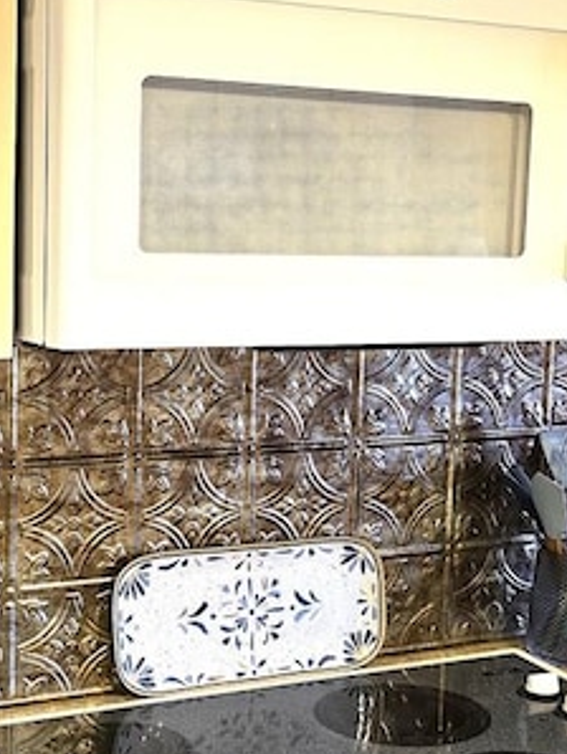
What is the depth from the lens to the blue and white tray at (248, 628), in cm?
175.6
